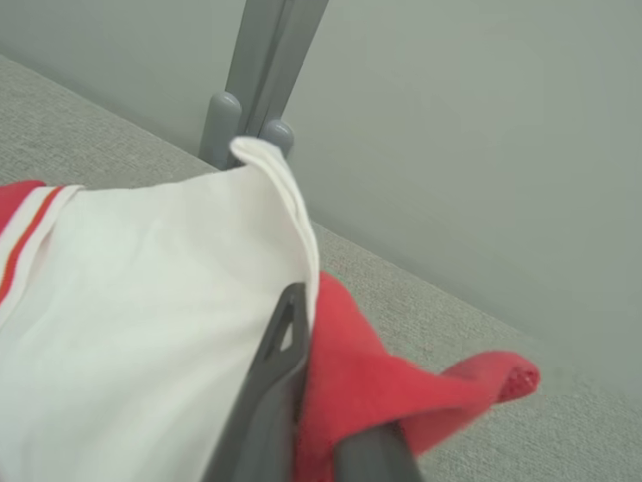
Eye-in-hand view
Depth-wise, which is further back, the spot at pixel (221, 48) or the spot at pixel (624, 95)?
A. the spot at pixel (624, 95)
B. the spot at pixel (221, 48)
B
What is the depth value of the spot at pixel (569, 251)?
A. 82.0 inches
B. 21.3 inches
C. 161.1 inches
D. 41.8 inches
B
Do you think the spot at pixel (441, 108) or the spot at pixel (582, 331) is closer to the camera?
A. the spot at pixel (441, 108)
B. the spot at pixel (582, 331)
A
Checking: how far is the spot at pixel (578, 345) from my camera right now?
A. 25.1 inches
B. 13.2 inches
A
